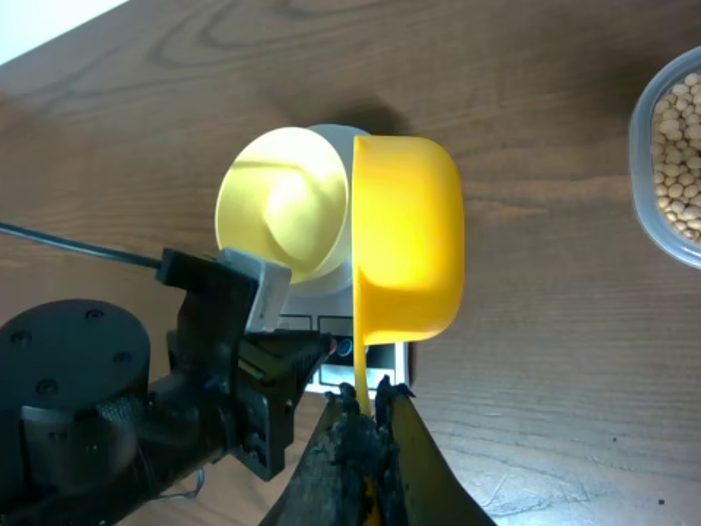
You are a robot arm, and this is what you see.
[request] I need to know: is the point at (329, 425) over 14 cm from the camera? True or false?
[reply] false
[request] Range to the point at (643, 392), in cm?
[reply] Somewhere near 29 cm.
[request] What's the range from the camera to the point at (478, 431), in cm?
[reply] Around 33 cm.
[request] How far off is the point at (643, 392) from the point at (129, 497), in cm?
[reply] Straight line: 29 cm.
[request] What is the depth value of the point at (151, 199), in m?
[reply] The depth is 0.55 m.
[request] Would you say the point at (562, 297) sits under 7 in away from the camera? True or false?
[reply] false
